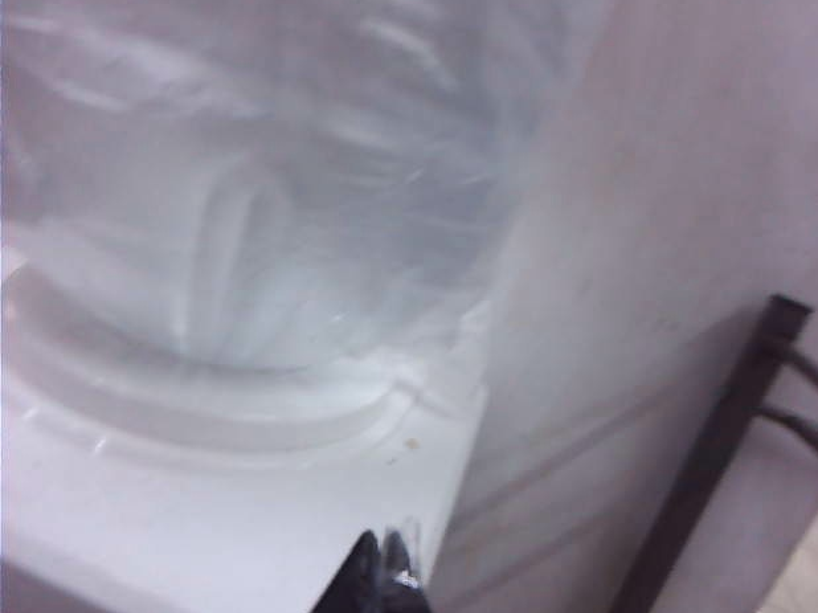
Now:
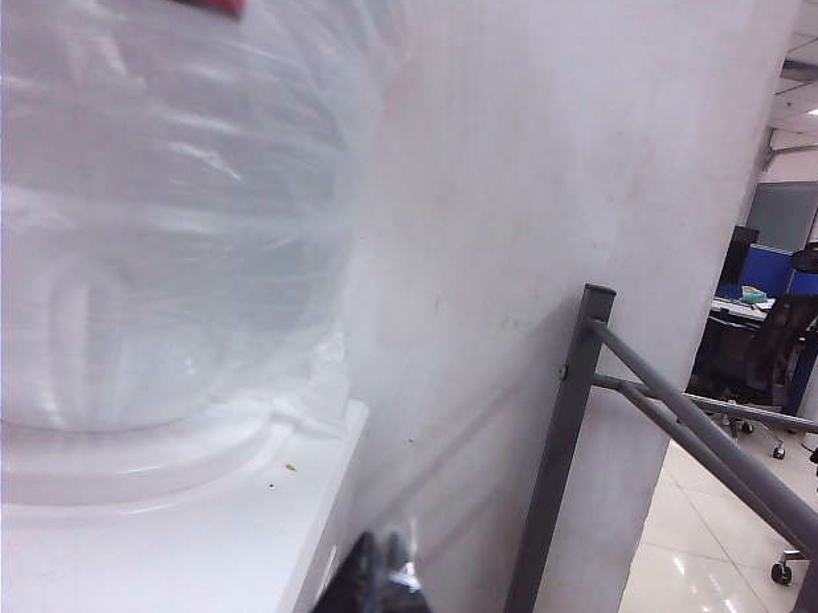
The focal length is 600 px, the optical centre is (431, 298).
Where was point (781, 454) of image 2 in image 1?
out of view
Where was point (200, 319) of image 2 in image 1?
[364, 258]
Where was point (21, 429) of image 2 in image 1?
[140, 348]
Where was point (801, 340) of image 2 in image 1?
out of view
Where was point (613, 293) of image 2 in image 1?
[807, 310]
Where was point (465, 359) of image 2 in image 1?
[603, 356]
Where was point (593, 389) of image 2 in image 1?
[756, 418]
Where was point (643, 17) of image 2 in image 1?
out of view
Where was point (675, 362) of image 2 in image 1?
out of view
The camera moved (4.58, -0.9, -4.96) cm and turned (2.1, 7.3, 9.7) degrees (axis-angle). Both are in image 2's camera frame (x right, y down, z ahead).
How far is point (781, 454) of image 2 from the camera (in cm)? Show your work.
In image 1: out of view, so can't triangulate
Depth by eye ≈ 327.0 cm
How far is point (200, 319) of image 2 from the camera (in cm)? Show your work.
In image 1: (364, 258)
Lens distortion: small
Corrected for the turn = (364, 258) rotated by (-2.1, -7.3, -9.7) degrees = (281, 298)
Disparity in x = 281 − 200 = 81 px
Pixels from centre = 281 − 431 = -150 px
Depth = (focal length × move right − pixels from centre × move ahead) ÷ disparity = (600 × 4.58 − (-150) × (-4.96)) ÷ 81 = (2748 − 744) ÷ 81 = 2004 ÷ 81 = 24.7 cm
